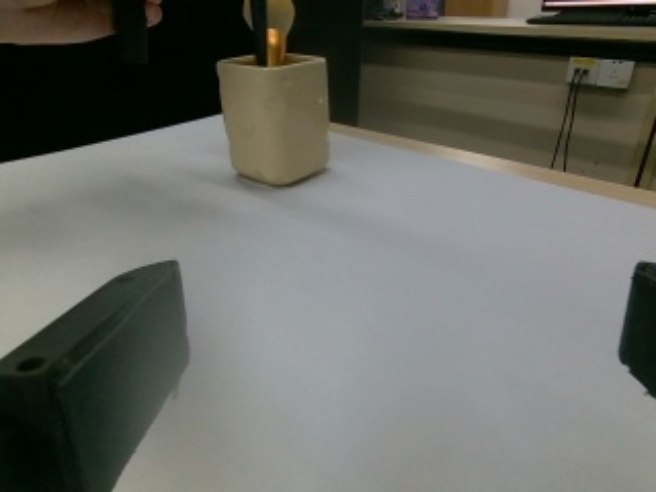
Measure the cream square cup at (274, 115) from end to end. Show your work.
True size ≈ 10.3 cm
Opposite edges: (272, 69), (278, 186)
Apparent size = sqrt((278 - 272)^2 + (186 - 69)^2) = 117 px
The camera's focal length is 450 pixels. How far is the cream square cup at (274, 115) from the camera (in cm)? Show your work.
Distance from the camera = focal length * true size / apparent size = 450 * 10.3 / 117 = 39.6 cm
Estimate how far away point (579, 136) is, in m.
1.37
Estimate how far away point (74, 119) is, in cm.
77.1
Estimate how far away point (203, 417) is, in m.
0.20
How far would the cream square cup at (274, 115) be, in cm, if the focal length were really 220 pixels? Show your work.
Distance from the camera = focal length * true size / apparent size = 220 * 10.3 / 117 = 19.4 cm
